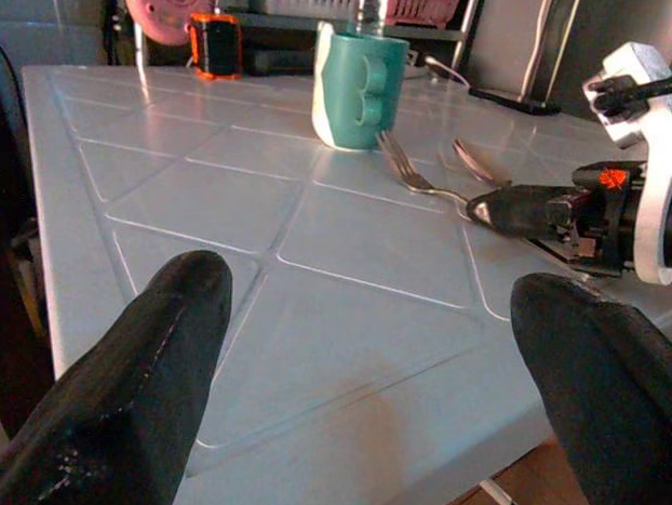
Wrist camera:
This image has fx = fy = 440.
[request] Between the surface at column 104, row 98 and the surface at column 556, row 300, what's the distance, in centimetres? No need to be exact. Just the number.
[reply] 55
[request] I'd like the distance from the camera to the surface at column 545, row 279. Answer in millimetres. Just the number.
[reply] 93
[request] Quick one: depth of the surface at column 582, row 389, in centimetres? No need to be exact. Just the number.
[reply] 7
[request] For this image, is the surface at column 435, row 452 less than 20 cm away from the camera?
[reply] Yes
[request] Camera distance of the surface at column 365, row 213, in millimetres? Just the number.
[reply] 288
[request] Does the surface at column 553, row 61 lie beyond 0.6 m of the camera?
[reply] Yes
